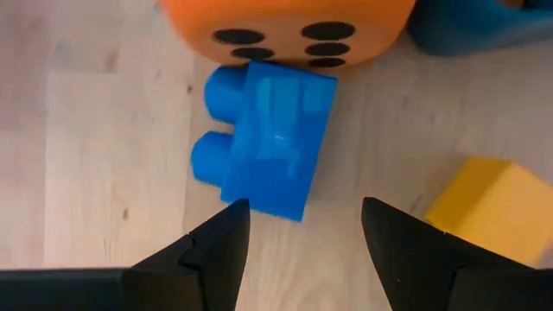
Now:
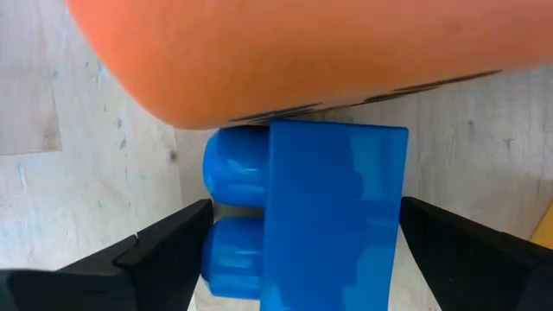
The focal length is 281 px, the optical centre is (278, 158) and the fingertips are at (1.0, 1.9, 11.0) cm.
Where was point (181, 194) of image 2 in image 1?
[190, 116]
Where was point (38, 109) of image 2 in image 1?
[108, 43]
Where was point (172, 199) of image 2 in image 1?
[183, 118]
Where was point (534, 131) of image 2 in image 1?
[453, 113]
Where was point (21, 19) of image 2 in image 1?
out of view
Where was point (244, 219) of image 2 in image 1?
[225, 133]
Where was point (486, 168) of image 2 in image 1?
[413, 135]
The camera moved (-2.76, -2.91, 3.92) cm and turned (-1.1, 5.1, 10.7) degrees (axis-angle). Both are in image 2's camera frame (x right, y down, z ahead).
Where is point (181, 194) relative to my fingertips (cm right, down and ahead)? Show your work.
Match in image 1: (190, 116)
Lens distortion: small
With the camera's turn undone = (190, 116) rotated by (1.1, -5.1, -10.7) degrees = (154, 129)
Disparity in y = 129 - 194 = -65 px
Pixels from centre = 129 - 158 = -29 px
Depth = (focal length * move down - pixels from centre * move ahead) / disparity = (281 * (-2.91) - (-29) * 3.92) / (-65) = (-817.71 - (-113.68)) / (-65) = -704.03 / (-65) = 10.8 cm
Right of the camera = (x - centre x) * depth / focal length = (181 - 278) * 10.8 / 281 = -3.7 cm
Down from the camera = (y - centre y) * depth / focal length = (194 - 158) * 10.8 / 281 = 1.4 cm
Offset = (right, down, depth) - fingertips = (-3.7, 1.4, 10.8) - (1.0, 1.9, 11.0) = (-4.7, -0.5, -0.2) cm
Would closing now pinch that exact spot? maybe
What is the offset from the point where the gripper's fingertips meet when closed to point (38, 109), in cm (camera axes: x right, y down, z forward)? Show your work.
Match in image 1: (108, 43)
Lens distortion: small
With the camera's turn undone = (108, 43) rotated by (1.1, -5.1, -10.7) degrees = (50, 68)
Disparity in y = 68 - 109 = -41 px
Pixels from centre = 68 - 158 = -90 px
Depth = (focal length * move down - pixels from centre * move ahead) / disparity = (281 * (-2.91) - (-90) * 3.92) / (-41) = (-817.71 - (-352.8)) / (-41) = -464.91 / (-41) = 11.3 cm
Right of the camera: about -9.8 cm
Down from the camera: about -2.0 cm
Offset = (right, down, depth) - fingertips = (-9.8, -2.0, 11.3) - (1.0, 1.9, 11.0) = (-10.8, -3.9, 0.3) cm
Would closing now pinch that exact spot? no
